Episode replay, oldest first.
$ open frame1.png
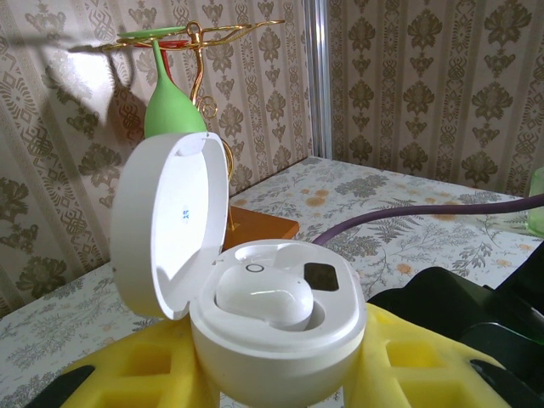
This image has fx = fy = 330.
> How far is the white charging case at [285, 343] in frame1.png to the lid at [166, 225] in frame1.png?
4.7 cm
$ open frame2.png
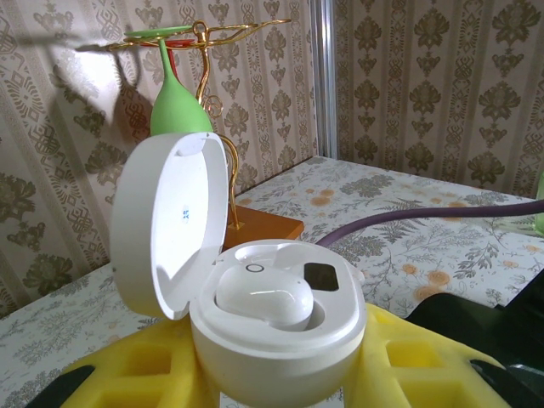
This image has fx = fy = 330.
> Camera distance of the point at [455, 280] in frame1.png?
14.2 cm
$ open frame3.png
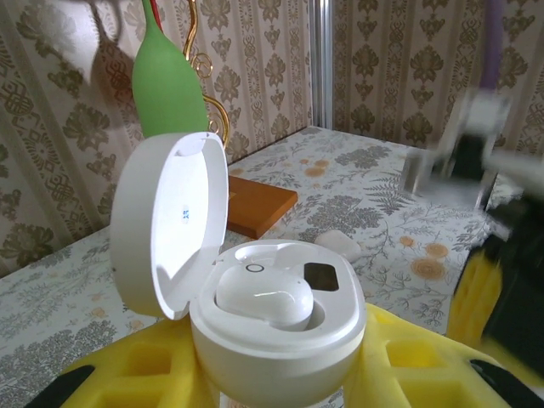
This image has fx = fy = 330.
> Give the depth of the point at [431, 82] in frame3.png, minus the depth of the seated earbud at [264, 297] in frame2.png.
61.4 cm
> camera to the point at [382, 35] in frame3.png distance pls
71.4 cm
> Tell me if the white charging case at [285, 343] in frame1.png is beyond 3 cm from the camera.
yes
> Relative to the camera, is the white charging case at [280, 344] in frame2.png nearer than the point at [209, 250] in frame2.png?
yes
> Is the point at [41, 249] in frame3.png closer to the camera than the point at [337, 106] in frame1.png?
yes
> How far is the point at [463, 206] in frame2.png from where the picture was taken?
60.4 cm
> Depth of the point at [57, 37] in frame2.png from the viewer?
45.7 cm
